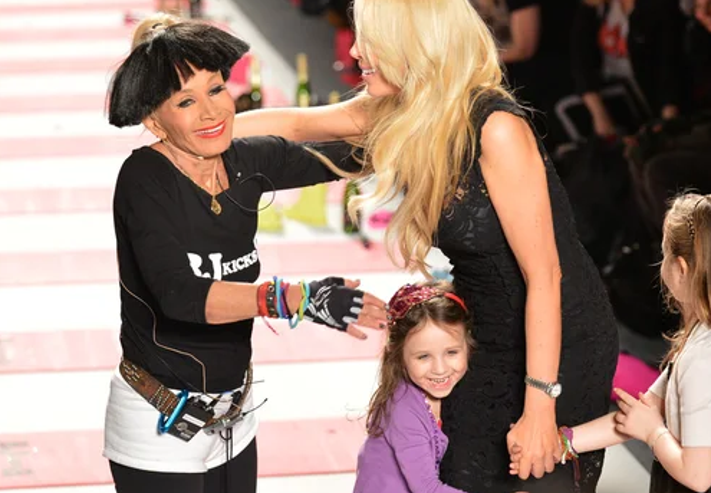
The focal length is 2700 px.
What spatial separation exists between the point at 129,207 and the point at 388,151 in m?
0.47

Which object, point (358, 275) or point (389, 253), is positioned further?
point (358, 275)

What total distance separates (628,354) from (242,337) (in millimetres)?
3952

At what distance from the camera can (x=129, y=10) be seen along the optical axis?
20.4 metres

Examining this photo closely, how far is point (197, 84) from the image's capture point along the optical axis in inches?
191

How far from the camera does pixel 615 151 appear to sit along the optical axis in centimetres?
1048

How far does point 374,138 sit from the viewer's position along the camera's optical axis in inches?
198

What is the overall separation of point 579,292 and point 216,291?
0.74 meters

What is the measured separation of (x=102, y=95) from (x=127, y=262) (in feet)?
38.8

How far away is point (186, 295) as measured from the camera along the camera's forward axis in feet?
15.0

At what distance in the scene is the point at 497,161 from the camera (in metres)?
4.62

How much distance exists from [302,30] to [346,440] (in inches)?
436

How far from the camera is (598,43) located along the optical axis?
11.6 meters

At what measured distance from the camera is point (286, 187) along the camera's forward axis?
213 inches

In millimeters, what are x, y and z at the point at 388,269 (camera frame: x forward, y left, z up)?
(11117, -136, -95)

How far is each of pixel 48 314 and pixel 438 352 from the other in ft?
17.9

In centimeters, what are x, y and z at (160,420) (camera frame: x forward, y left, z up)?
(501, 36, -32)

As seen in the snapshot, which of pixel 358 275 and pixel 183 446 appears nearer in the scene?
pixel 183 446

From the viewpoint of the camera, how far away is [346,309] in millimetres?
4442

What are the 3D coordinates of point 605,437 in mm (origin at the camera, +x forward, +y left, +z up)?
(5061, -468, -358)

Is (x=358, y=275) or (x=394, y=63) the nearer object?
(x=394, y=63)
